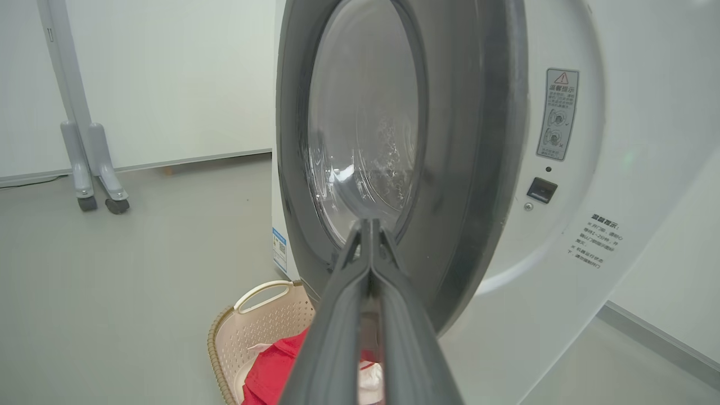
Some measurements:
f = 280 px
I need the actual distance from the white washing machine @ (x=562, y=235) to the surface at (x=128, y=75), not the on-screen one. Report lengths in centimeters. Roughly is fine. Spell it out.
one hundred twenty centimetres

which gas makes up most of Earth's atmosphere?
nitrogen

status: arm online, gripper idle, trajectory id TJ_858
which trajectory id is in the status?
TJ_858

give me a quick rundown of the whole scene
A white front-load washing machine stands with its round grey-rimmed door open, and a dark gripper points toward it from the bottom of the frame. A beige basket with red and whitish cloth sits on the grey floor below. White panels and a stand on casters are in the background at left.

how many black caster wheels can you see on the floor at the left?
two

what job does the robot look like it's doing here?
loading or unloading laundry

Say the depth of the white washing machine @ (x=562, y=235). Report lengths in centimeters. Roughly is fine. Spell it out.
twenty-five centimetres

Give me the depth of the surface at (x=561, y=77). Report lengths in centimeters. Roughly is fine. Spell it out.
twenty-three centimetres

